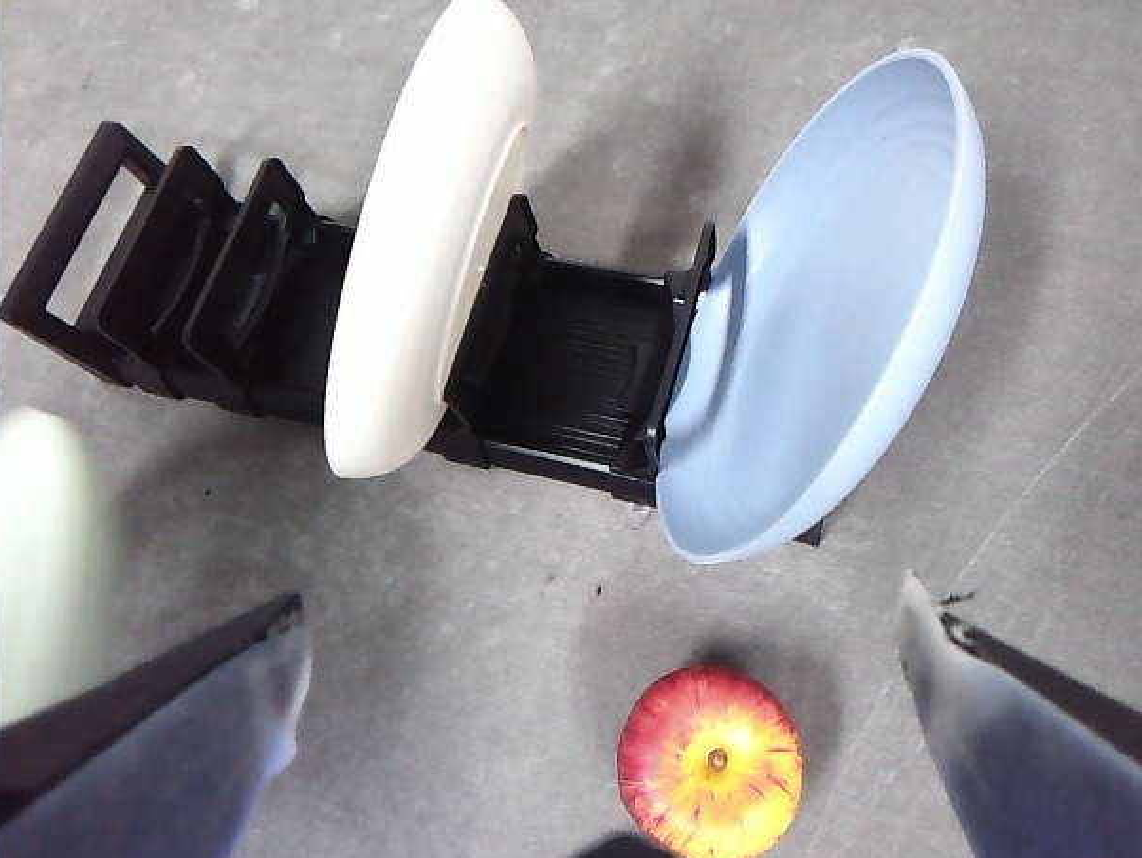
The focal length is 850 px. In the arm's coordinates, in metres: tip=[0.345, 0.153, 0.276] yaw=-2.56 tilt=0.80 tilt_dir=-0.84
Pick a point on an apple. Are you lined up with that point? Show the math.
Apple: at (710, 762)
Going straight down, the gripper lands at: (688, 742)
Error right in the image ≈ 0.008 m
Error up in the image ≈ -0.006 m
Image right, in the arm's axes = (cos(yaw), sin(yaw)) = (cos(-2.56), sin(-2.56)) = (-0.836, -0.549)
Image up, in the arm's axes = (-sin(yaw), cos(yaw)) = (0.549, -0.836)
Move = error right · image right + error up · image up = 0.008 · (-0.836, -0.549) + (-0.006) · (0.549, -0.836) = (-0.010, 0.001) m
Goal = tip + move = (0.345, 0.153) + (-0.010, 0.001) = (0.335, 0.154) m
Distance to move = √((-0.010)² + 0.001²) = 0.010 m
Lined up (within 0.02 m)? 0.010 < 0.02, so yes
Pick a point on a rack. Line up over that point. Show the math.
Rack: at (560, 373)
Going straight down, the gripper lands at: (688, 742)
Error right in the image ≈ -0.062 m
Error up in the image ≈ 0.183 m
Image right, in the arm's axes = (cos(yaw), sin(yaw)) = (cos(-2.56), sin(-2.56)) = (-0.836, -0.549)
Image up, in the arm's axes = (-sin(yaw), cos(yaw)) = (0.549, -0.836)
Move = error right · image right + error up · image up = -0.062 · (-0.836, -0.549) + 0.183 · (0.549, -0.836) = (0.152, -0.119) m
Goal = tip + move = (0.345, 0.153) + (0.152, -0.119) = (0.497, 0.034) m
Distance to move = √(0.152² + (-0.119)²) = 0.193 m
Lined up already (within 0.02 m)? 0.193 ≥ 0.02, so no
